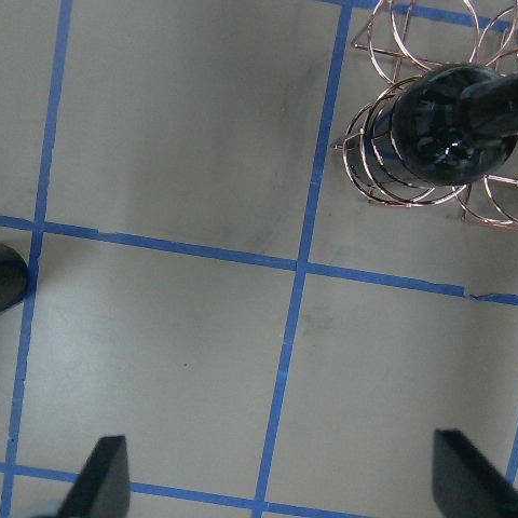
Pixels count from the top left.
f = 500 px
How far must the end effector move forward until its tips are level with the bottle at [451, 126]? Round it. 13cm
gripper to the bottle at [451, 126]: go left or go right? Right
